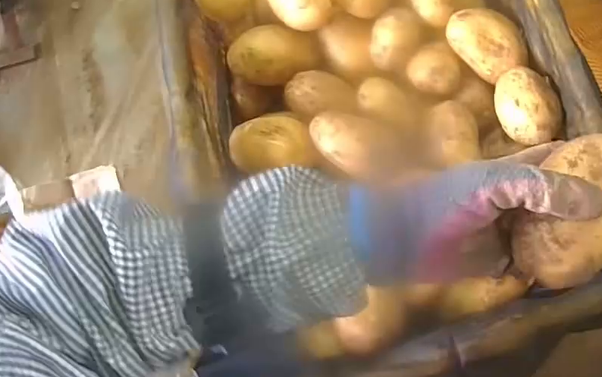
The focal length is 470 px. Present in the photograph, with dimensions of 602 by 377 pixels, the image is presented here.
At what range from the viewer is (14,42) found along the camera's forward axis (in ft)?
2.785

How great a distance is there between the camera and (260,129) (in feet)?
1.607

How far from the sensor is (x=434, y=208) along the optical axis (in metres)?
0.226

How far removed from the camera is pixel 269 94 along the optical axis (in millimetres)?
565

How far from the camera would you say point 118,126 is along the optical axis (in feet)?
2.540
